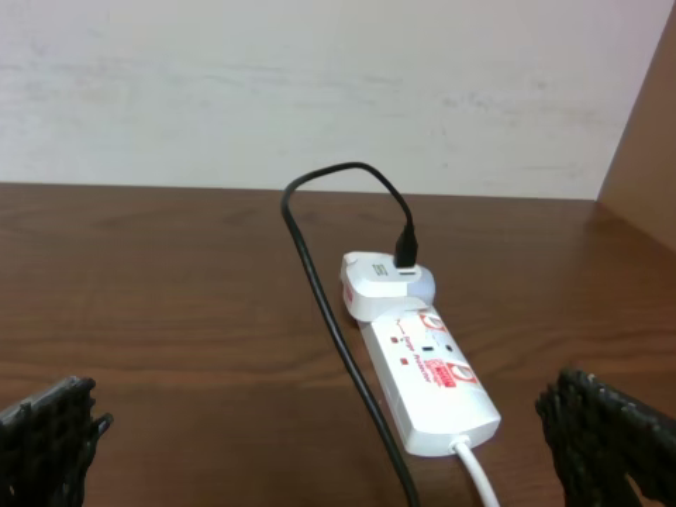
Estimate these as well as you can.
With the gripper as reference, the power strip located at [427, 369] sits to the right.
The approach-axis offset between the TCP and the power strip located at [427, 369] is 18 cm.
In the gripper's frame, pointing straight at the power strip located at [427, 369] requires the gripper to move down.
